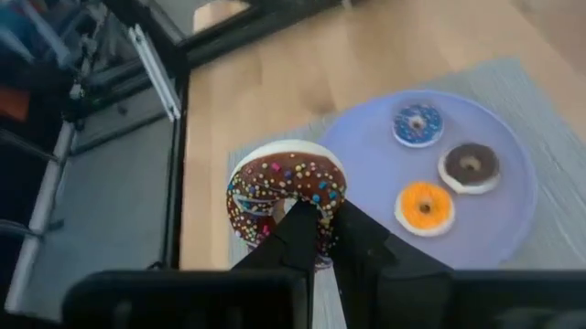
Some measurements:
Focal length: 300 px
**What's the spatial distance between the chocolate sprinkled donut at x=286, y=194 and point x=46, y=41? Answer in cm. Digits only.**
211.5

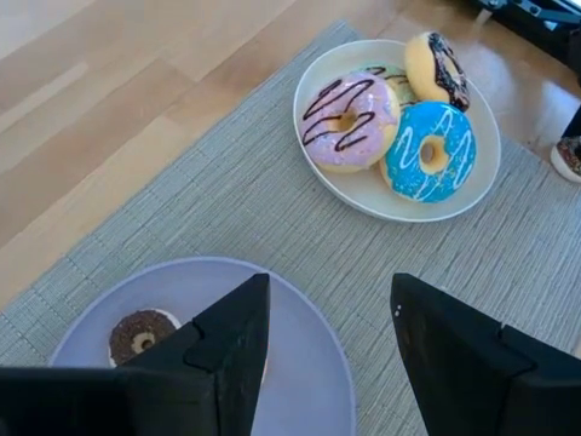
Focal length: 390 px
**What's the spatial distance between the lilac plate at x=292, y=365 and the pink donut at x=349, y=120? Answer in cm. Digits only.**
19.6

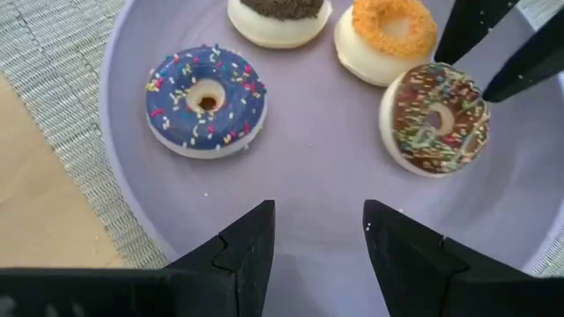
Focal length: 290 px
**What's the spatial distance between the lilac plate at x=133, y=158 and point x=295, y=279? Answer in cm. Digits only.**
7.3

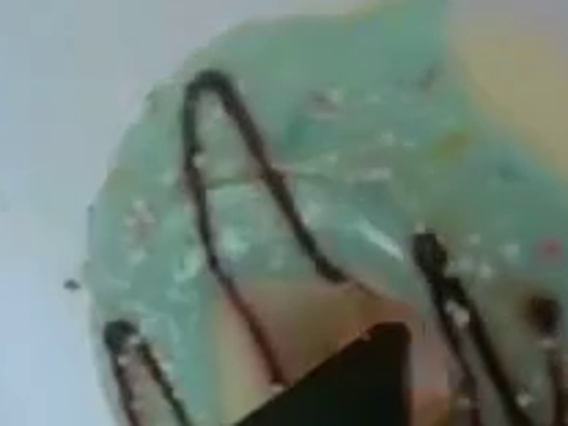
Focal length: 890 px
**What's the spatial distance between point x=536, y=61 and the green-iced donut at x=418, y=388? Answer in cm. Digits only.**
4.9

